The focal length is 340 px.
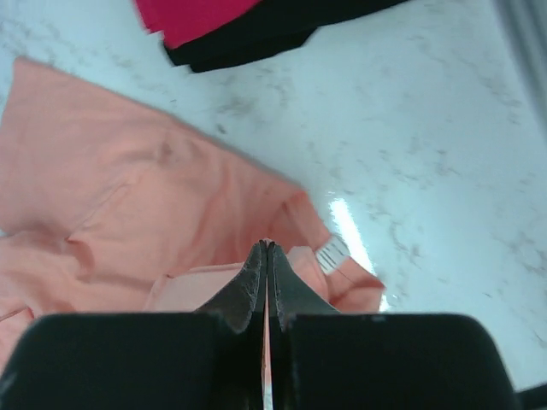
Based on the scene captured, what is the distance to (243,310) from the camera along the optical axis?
3.09 inches

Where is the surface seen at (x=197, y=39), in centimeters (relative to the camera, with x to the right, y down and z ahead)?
(-6.6, -14.5, 29.0)

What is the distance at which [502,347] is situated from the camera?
0.328 metres

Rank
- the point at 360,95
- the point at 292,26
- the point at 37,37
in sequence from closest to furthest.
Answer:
the point at 292,26
the point at 360,95
the point at 37,37

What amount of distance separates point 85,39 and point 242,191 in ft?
0.748

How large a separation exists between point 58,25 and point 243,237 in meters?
0.293

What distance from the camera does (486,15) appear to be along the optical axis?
30.4 centimetres

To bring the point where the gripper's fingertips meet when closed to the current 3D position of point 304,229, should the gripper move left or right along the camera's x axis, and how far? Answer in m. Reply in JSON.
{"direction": "right", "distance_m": 0.033}

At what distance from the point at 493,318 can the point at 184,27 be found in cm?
39.2

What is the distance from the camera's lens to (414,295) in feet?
1.089

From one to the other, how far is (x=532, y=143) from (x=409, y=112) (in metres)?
0.117

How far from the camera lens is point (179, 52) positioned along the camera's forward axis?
305mm

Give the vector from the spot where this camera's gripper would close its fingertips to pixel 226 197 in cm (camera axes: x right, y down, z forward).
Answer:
(-4.4, -2.9, 19.0)

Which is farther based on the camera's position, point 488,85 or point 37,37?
point 37,37

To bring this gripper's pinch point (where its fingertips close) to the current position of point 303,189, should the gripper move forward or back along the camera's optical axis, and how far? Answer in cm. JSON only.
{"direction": "forward", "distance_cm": 18.2}

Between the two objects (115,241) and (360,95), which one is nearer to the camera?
(360,95)

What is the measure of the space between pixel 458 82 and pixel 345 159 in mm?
126

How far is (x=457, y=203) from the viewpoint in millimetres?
320

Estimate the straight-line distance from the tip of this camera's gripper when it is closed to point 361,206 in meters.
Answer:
0.203

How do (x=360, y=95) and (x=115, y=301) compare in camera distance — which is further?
(x=115, y=301)

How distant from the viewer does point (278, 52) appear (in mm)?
321

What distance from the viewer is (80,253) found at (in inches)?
14.15

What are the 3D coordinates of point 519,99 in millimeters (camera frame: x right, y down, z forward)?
(230, -99, 307)

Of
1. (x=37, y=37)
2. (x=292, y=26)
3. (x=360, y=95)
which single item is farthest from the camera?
(x=37, y=37)

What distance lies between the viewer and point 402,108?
0.318m

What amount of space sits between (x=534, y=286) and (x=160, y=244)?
37.6cm

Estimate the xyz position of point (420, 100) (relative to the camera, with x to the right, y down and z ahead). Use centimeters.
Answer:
(14.2, -10.0, 31.6)
